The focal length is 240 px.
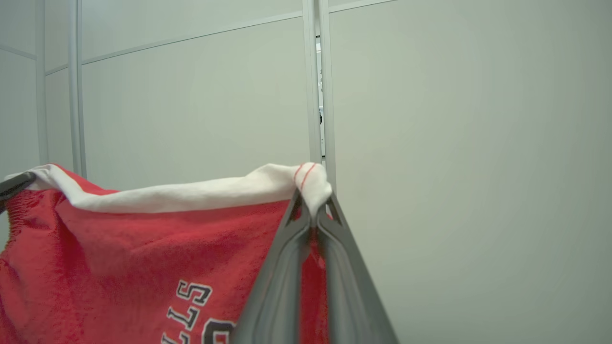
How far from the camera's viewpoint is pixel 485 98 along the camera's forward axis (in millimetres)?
640

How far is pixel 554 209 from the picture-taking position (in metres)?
0.609

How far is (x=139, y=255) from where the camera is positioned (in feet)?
0.440

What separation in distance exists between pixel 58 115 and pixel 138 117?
42.6 cm

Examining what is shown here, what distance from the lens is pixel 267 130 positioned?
762mm

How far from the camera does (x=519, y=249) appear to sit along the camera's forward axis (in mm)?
631

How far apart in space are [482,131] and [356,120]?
347mm

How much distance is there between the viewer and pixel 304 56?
2.349 feet

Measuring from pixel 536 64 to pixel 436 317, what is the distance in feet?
2.503

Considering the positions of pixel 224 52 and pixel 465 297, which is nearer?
pixel 465 297

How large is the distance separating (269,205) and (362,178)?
636 mm

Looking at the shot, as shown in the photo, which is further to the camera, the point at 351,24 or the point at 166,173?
the point at 166,173

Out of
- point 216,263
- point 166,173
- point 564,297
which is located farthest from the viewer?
point 166,173

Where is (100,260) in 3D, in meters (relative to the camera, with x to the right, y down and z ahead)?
(-0.135, 0.058, 0.150)

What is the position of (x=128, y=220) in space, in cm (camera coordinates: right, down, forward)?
(-11.2, 3.1, 14.6)

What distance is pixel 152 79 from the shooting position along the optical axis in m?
0.828

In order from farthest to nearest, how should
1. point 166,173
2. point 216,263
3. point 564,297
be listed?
point 166,173 → point 564,297 → point 216,263

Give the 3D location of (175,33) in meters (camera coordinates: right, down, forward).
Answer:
(-0.453, -0.481, 0.799)

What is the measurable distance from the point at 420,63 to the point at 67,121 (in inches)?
52.78

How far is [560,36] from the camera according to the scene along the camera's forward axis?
587 mm

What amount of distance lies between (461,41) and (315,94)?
0.434 m

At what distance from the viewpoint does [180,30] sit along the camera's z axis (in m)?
0.794

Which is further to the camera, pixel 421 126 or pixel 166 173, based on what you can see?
pixel 166 173
